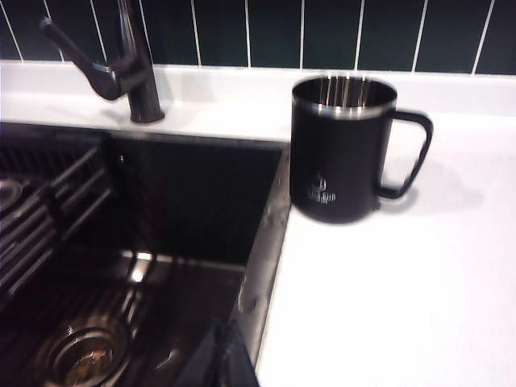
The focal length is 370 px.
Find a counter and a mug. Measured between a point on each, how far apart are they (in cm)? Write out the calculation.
Counter: at (403, 275), depth: about 28.2 cm
Mug: at (343, 148), depth: about 28.9 cm
Gap in the image plane: about 10.7 cm
Depth gap = 28.9 - 28.2 = 0.7 cm
Straight-line distance = sqrt(gap in the image plane^2 + depth gap^2) = sqrt(10.7^2 + 0.7^2) = 10.7 cm
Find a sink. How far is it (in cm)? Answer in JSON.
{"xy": [194, 194], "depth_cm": 50.3}
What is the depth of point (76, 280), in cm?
55.3
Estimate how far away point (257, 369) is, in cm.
22.2
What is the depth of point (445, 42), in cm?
48.2
